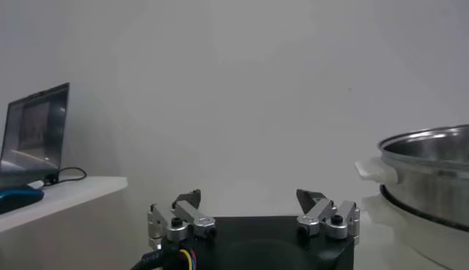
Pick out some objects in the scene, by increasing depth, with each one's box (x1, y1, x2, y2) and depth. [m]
silver metal pot: [355, 125, 469, 231]; 0.273 m
blue computer mouse: [0, 186, 44, 214]; 0.371 m
black cable: [45, 167, 87, 186]; 0.556 m
black laptop: [0, 84, 69, 189]; 0.735 m

